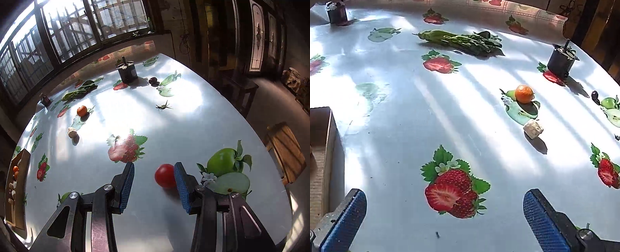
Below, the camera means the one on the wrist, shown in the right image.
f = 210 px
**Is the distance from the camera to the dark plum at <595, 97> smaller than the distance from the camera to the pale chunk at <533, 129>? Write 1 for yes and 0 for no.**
0

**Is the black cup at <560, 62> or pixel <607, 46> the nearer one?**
The black cup at <560, 62>.

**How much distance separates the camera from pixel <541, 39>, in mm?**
616 millimeters.

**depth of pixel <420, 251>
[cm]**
17.2 centimeters.

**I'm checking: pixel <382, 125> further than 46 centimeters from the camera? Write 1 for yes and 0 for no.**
0

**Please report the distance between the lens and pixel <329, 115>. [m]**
0.223 meters.

